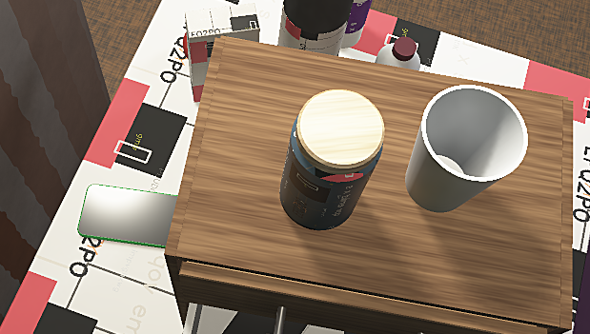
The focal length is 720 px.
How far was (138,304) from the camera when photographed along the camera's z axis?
3.027 feet

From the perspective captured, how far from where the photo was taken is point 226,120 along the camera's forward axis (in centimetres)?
63.9

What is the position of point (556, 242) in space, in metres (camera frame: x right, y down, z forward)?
(0.220, 0.064, 0.623)

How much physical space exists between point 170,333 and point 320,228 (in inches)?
15.64

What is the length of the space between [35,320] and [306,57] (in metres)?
0.51

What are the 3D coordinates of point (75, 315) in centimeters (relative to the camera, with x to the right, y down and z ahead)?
(-27.9, 18.9, 91.0)

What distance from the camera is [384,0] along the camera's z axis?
203.7 cm

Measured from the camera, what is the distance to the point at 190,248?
23.24 inches

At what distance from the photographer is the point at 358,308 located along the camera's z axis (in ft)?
1.96

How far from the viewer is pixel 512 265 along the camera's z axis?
0.61 metres

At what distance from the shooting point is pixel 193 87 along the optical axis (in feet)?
3.28

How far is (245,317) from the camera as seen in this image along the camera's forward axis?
793 mm

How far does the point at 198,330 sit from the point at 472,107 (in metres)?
0.40

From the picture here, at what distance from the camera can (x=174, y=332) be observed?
0.91 metres

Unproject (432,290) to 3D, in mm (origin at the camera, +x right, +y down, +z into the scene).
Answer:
(112, 101, 596)
